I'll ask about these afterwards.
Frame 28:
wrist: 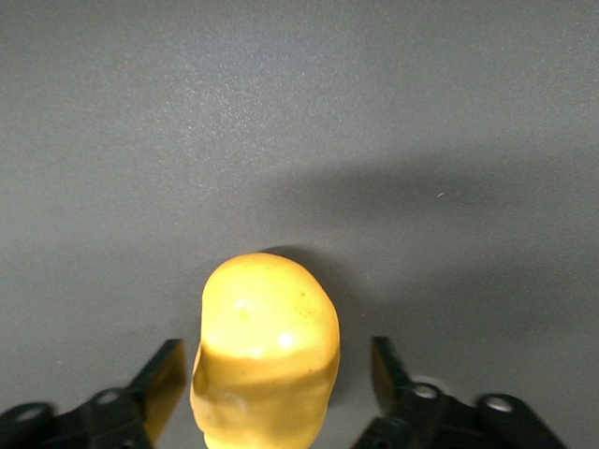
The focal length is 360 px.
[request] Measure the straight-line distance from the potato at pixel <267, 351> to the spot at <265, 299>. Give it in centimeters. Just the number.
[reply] 1.8
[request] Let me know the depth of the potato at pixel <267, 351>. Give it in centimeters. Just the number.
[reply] 12.7
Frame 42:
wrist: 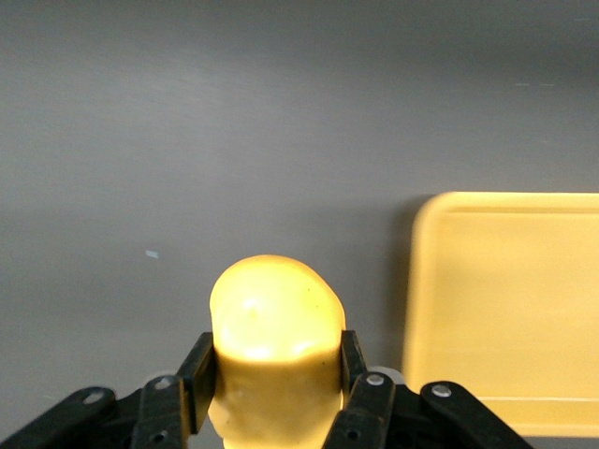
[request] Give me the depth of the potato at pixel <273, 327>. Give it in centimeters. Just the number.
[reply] 13.6
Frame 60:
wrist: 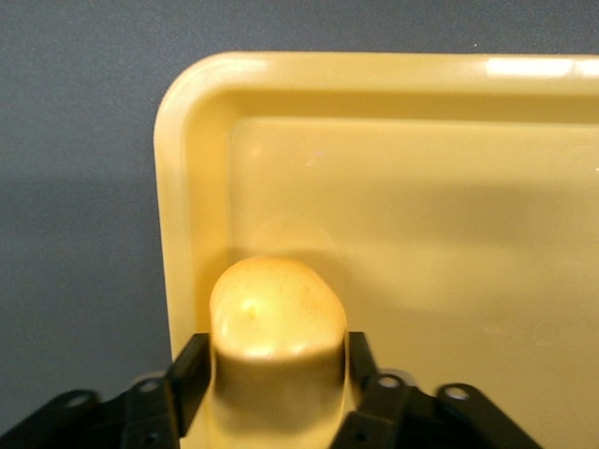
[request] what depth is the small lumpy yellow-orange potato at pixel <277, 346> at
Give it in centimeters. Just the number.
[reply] 13.4
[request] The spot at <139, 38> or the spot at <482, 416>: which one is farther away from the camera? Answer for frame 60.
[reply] spot at <139, 38>
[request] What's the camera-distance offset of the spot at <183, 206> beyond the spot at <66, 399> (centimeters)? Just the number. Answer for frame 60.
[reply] 5.8
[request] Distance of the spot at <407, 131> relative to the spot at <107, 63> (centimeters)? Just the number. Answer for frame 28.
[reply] 13.3
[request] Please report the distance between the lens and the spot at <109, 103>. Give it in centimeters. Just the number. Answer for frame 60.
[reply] 17.8
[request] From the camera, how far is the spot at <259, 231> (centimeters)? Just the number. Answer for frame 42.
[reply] 36.7
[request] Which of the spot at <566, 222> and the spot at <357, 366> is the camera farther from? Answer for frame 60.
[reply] spot at <566, 222>
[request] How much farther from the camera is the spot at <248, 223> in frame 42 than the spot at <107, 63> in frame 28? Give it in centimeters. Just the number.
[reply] 20.9
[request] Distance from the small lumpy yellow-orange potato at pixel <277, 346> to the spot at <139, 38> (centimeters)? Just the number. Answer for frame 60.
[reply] 15.4
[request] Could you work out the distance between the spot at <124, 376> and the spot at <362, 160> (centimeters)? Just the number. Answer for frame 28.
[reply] 16.1
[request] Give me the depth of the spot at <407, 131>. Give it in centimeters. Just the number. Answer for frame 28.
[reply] 15.2
